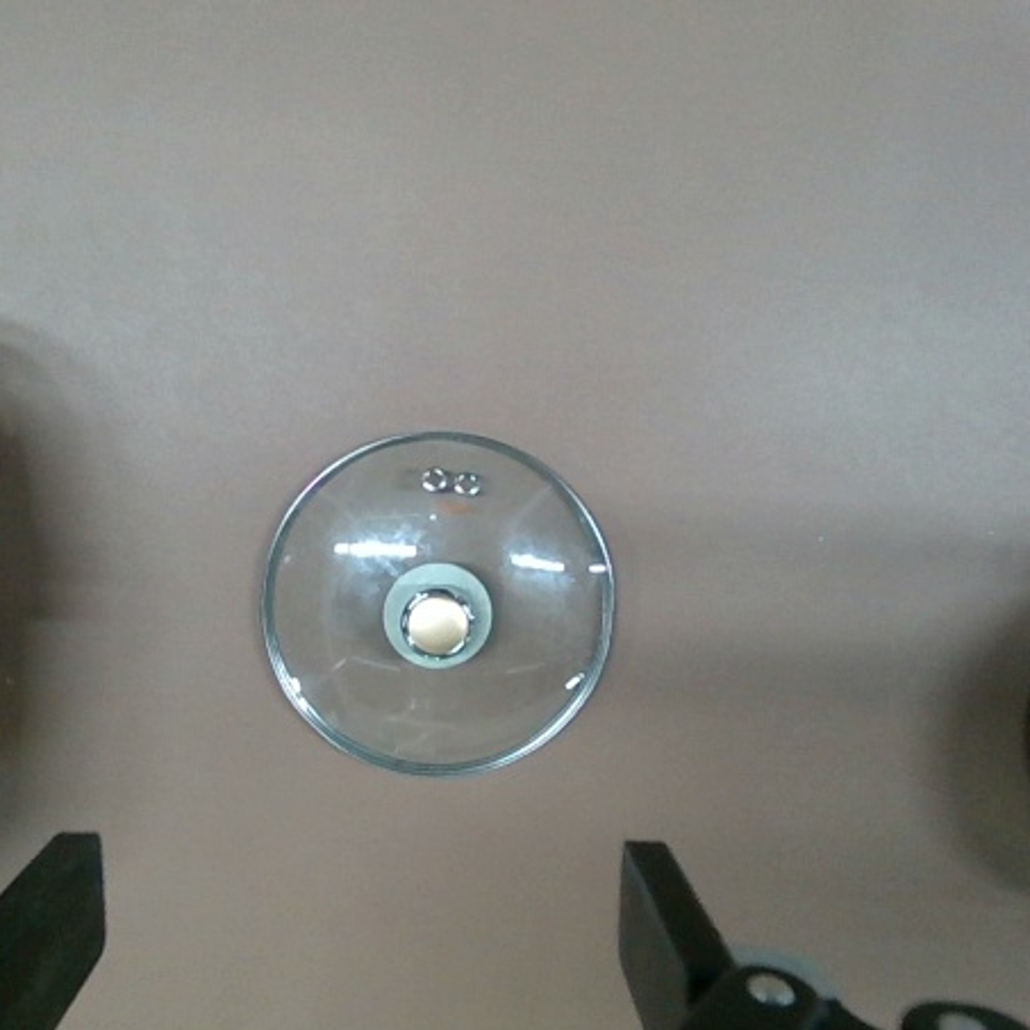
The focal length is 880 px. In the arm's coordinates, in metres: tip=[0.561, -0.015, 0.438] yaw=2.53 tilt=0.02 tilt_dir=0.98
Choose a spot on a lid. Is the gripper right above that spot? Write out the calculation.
Lid: pixel (344, 617)
Where the gripper would land: (403, 579)
Gap right in the image: about -0.042 m
Gap up in the image: about -0.028 m
Image right, in the arm's axes = (cos(yaw), sin(yaw)) = (cos(2.53), sin(2.53)) = (-0.819, 0.574)
Image up, in the arm's axes = (-sin(yaw), cos(yaw)) = (-0.574, -0.819)
Move = gap right * image right + gap up * image up = -0.042 * (-0.819, 0.574) + (-0.028) * (-0.574, -0.819) = (0.050, -0.001) m
Goal = tip + move = (0.561, -0.015) + (0.050, -0.001) = (0.611, -0.016) m
Length of the move = sqrt(0.050^2 + (-0.001)^2) = 0.050 m
Lined up (within 0.02 m)? 0.050 >= 0.02, so no
